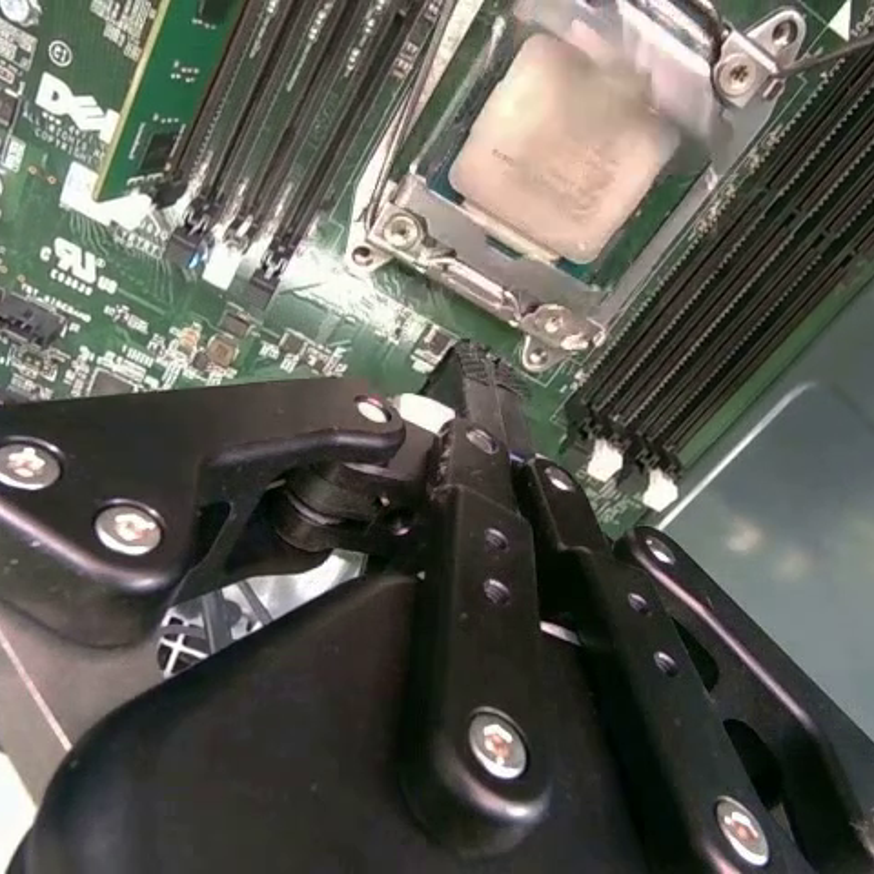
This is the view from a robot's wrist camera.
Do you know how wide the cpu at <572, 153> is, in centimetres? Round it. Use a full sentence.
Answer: The cpu at <572, 153> measures 4 cm across.
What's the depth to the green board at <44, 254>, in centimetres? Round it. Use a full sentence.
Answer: In camera coordinates, the green board at <44, 254> has a depth of 19 cm.
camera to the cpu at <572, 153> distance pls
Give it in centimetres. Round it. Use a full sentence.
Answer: The z-distance from the camera to the cpu at <572, 153> is 17 cm.
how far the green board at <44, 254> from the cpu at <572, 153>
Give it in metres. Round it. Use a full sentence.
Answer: The distance of the green board at <44, 254> from the cpu at <572, 153> is about 0.14 m.
